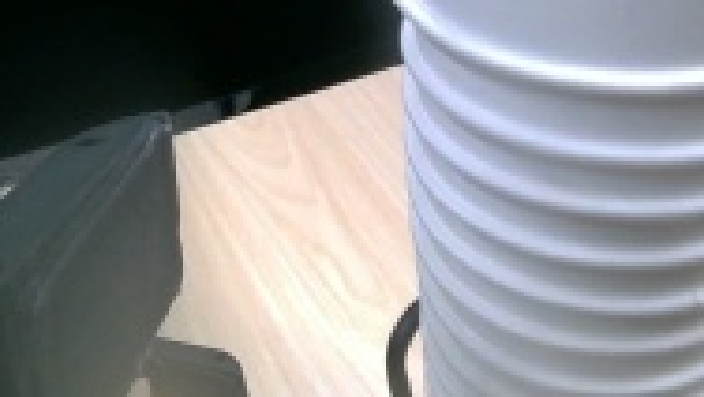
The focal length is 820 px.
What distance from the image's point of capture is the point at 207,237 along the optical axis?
0.484 metres

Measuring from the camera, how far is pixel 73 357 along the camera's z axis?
0.077 m

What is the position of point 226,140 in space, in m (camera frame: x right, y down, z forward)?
(-0.083, -0.040, 0.558)

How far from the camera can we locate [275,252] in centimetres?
46.9

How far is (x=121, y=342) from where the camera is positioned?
0.288 ft

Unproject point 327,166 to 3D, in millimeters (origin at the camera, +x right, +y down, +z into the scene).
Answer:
(-14, -21, 523)

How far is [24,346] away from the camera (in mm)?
71

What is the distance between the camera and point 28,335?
0.231 feet

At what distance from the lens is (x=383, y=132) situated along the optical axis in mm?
544

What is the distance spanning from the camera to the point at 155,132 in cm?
9.5

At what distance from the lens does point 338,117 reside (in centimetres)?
56.2

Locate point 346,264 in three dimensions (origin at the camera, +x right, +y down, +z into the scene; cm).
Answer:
(-0.2, 3.5, 45.6)
